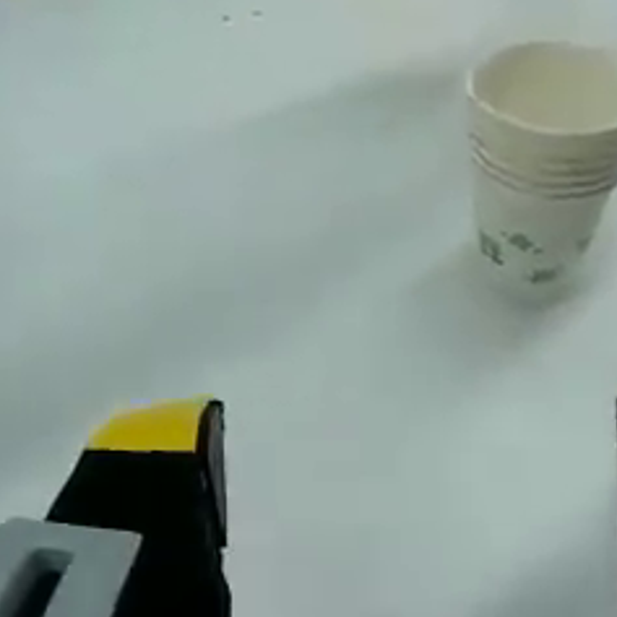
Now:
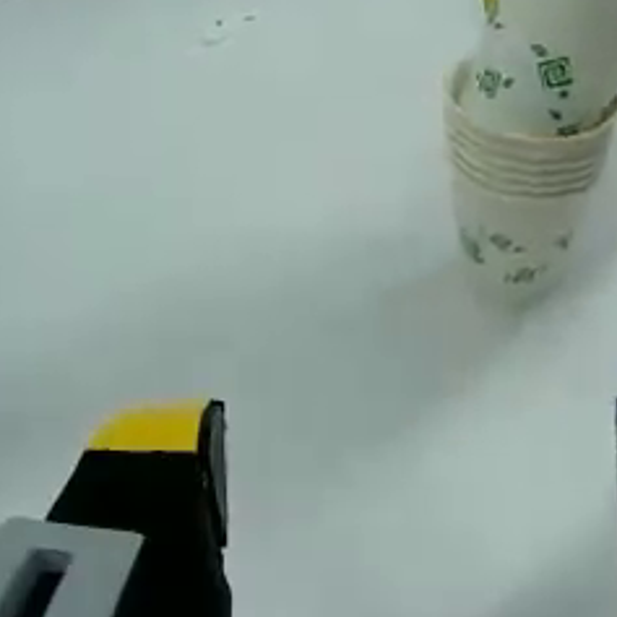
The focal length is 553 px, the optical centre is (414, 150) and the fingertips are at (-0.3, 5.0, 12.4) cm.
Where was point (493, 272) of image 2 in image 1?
[512, 272]
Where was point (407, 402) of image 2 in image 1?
[423, 403]
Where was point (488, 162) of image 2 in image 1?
[509, 162]
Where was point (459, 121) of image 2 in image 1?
[480, 119]
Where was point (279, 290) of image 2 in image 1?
[292, 291]
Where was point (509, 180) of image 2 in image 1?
[532, 181]
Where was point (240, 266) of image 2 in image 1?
[251, 267]
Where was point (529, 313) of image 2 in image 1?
[548, 313]
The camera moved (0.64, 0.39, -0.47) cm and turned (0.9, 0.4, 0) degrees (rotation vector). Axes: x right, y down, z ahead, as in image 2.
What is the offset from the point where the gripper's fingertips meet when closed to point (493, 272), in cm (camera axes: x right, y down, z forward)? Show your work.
Match in image 1: (512, 272)
Lens distortion: too large to triangulate
Depth ≈ 26.2 cm
Right of the camera = (x − centre x) × depth ÷ focal length = (493 − 414) × 26.2 ÷ 553 = 3.7 cm
Down from the camera = (y − centre y) × depth ÷ focal length = (272 − 150) × 26.2 ÷ 553 = 5.8 cm
From the fingertips = (right, down, depth) − fingertips = (3.7, 5.8, 26.2) − (-0.3, 5.0, 12.4) = (4.0, 0.8, 13.8) cm
If I closed now, would that point be between the fingertips? no
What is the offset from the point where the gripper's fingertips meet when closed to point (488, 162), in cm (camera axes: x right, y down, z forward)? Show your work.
Match in image 1: (509, 162)
Lens distortion: too large to triangulate
Depth ≈ 22.3 cm
Right of the camera = (x − centre x) × depth ÷ focal length = (488 − 414) × 22.3 ÷ 553 = 3.0 cm
Down from the camera = (y − centre y) × depth ÷ focal length = (162 − 150) × 22.3 ÷ 553 = 0.5 cm
From the fingertips = (right, down, depth) − fingertips = (3.0, 0.5, 22.3) − (-0.3, 5.0, 12.4) = (3.3, -4.5, 9.9) cm
If I closed now, would that point be between the fingertips? no
